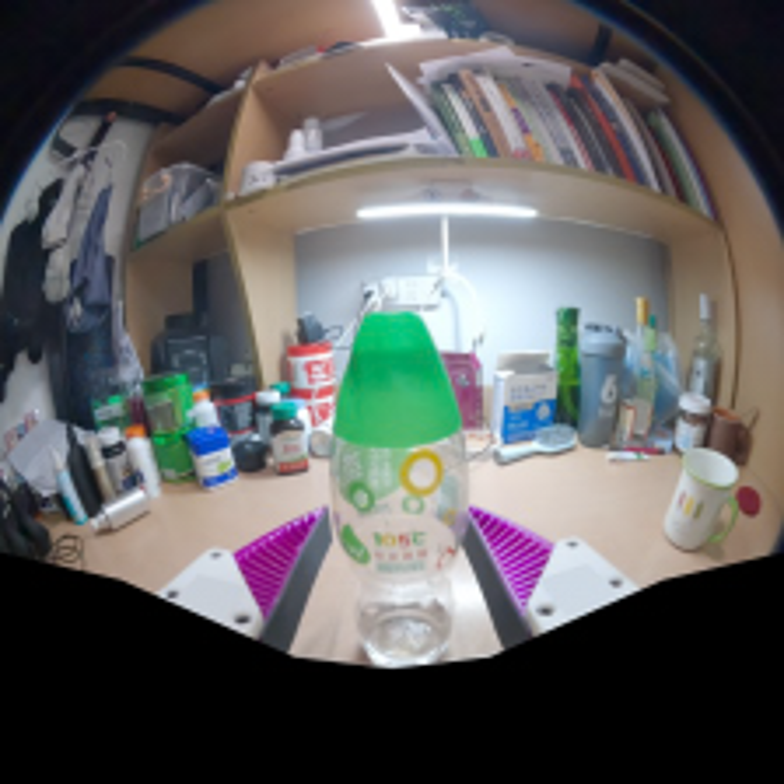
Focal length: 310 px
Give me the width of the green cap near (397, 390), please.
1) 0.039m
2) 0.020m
1
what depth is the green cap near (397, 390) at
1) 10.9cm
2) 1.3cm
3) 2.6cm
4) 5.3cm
1
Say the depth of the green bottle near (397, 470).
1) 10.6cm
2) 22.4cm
1
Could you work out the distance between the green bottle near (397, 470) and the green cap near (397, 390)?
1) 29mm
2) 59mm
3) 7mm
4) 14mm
1
